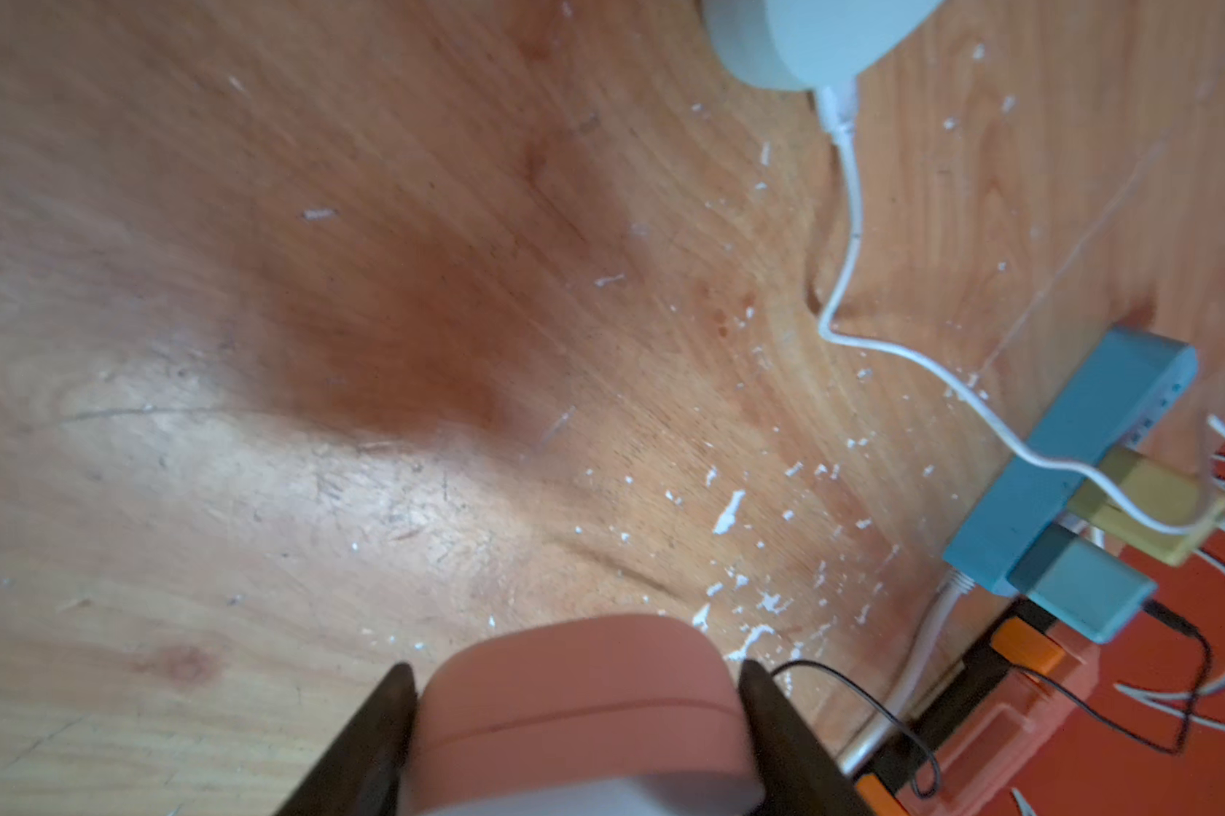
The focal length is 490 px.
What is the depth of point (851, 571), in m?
0.268
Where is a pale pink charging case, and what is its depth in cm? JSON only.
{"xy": [582, 754], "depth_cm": 6.5}
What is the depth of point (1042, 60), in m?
0.160
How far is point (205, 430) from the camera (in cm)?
10.1
